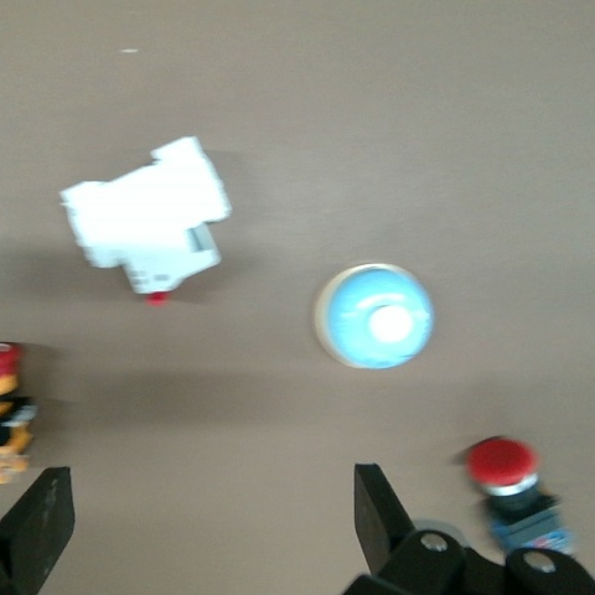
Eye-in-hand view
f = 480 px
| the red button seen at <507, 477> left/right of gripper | Right. |
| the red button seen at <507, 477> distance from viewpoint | 0.281m. |
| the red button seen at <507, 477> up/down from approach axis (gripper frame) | Down: 0.059m. |
